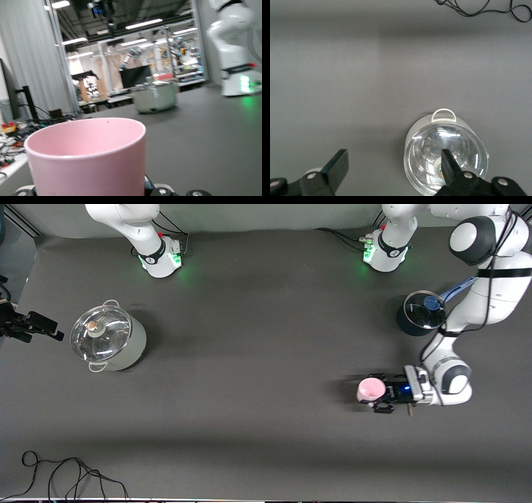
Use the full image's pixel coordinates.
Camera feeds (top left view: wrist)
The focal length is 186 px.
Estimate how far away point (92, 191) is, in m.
0.084
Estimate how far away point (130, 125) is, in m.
0.130
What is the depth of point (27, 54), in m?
2.712
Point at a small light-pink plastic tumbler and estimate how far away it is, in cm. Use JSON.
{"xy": [88, 169], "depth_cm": 8.2}
